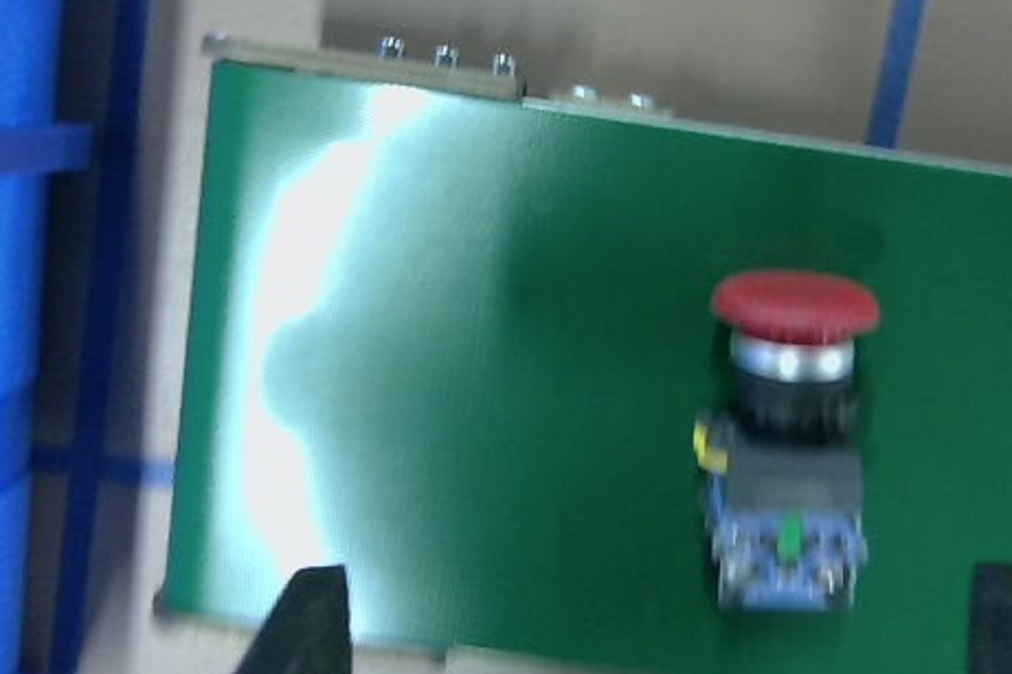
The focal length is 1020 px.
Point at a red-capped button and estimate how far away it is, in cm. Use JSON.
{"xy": [800, 308], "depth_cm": 25.2}
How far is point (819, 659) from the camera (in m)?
0.28
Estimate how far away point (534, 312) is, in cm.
26.5
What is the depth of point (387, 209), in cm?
25.9
